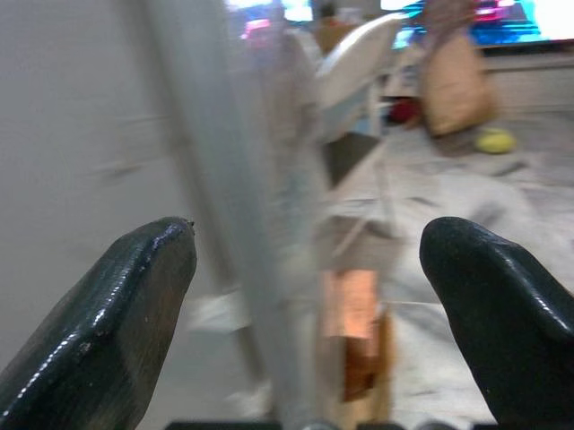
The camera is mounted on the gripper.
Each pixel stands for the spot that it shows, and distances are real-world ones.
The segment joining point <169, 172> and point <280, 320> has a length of 13.7 cm.
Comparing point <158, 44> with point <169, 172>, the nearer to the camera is point <158, 44>.
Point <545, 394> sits 6.1 cm from the camera.
